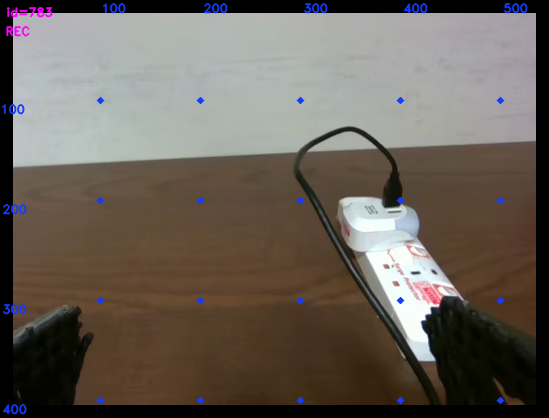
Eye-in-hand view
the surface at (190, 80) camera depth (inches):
21
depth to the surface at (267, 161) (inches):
23
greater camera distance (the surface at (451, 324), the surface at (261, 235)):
surface at (261, 235)
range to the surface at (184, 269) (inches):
14
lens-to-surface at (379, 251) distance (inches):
14
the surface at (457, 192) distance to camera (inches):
20
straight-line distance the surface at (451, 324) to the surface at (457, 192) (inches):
18
